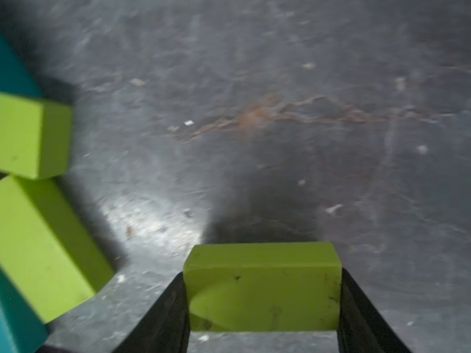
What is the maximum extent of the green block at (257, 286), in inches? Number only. 2.4
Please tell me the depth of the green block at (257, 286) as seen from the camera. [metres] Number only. 0.084
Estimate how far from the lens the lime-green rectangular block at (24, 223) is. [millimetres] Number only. 92
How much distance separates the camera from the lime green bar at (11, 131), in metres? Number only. 0.086
